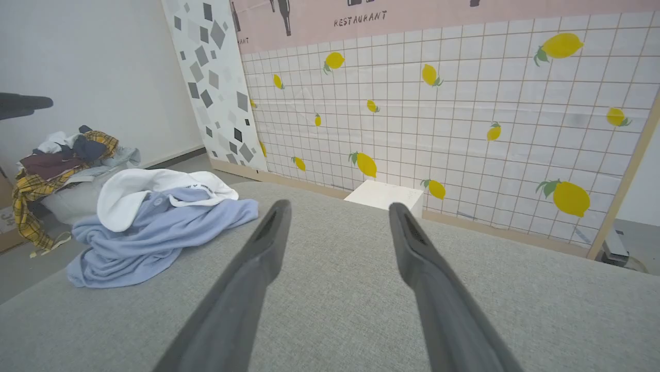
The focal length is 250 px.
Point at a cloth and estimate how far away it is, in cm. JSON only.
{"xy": [129, 256], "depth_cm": 28.8}
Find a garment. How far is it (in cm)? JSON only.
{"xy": [47, 166], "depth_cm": 96.5}
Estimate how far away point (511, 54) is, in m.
0.585
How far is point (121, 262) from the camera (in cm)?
29.2
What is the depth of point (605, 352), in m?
0.174
